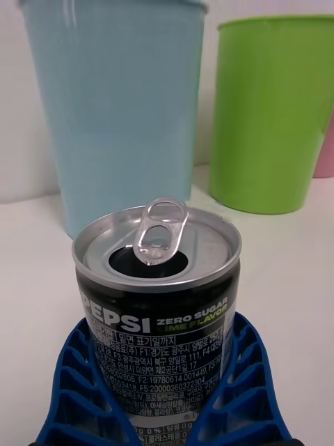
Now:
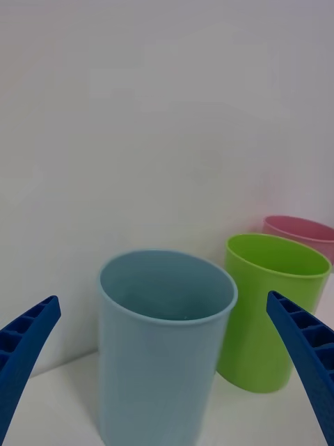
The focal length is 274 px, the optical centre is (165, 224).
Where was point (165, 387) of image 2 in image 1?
[110, 125]
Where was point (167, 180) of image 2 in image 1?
out of view
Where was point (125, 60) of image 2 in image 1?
out of view
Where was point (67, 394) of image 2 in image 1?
[43, 214]
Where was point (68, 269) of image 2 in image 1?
[26, 68]
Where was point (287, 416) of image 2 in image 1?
[295, 231]
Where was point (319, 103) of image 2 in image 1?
out of view
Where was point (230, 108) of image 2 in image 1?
out of view
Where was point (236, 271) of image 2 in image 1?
[230, 47]
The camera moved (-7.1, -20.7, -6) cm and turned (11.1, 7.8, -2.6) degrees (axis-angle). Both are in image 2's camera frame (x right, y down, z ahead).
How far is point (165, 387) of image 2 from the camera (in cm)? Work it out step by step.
Match in image 1: (110, 125)
Lens distortion: small
With the camera's turn undone = (110, 125) rotated by (-11.1, -7.8, 2.6) degrees = (77, 176)
Parallax in y = 176 - 387 = -211 px
Pixels from centre = 176 - 224 = -48 px
Depth = (focal length × move down - pixels from centre × move ahead) / parallax = (274 × (-20.7) - (-48) × (-6)) / (-211) = (-5671.8 - 288) / (-211) = -5959.8 / (-211) = 28.2 cm
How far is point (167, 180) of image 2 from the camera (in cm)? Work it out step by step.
Match in image 1: out of view, so can't triangulate
Depth by eye ≈ 46.6 cm
